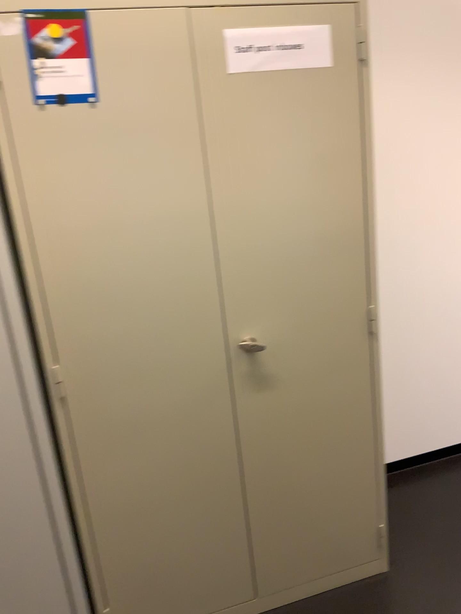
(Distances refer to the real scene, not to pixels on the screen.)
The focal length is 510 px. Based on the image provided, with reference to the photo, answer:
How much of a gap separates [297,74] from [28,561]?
5.10 ft

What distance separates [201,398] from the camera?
151 cm

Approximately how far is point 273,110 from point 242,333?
629 millimetres

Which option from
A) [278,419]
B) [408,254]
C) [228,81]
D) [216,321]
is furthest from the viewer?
[408,254]

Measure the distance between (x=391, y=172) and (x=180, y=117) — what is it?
1134 millimetres

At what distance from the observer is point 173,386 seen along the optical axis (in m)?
1.48

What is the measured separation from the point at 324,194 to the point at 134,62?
2.04 ft

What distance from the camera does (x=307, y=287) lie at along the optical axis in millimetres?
1533

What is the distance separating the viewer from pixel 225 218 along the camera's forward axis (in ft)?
4.66

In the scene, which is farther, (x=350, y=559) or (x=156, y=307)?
(x=350, y=559)

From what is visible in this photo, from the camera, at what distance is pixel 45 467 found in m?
1.41

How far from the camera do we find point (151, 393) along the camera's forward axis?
1.46 meters

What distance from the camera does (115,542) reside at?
5.05 feet

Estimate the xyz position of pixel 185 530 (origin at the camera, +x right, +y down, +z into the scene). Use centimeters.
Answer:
(-14, 71, 159)

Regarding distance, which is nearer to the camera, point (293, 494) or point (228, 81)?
point (228, 81)

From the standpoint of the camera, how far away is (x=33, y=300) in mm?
1312

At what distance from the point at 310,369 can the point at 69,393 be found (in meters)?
0.71

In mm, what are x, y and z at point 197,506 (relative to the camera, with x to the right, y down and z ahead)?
(-101, 637, 1587)

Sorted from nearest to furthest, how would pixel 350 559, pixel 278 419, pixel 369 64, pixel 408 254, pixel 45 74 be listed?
pixel 45 74
pixel 278 419
pixel 350 559
pixel 369 64
pixel 408 254

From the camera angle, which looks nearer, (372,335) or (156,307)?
(156,307)

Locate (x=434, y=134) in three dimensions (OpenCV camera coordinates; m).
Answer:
(0.84, -0.68, 2.09)

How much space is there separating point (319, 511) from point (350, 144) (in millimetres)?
1186

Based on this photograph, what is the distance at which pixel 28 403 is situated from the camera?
136cm
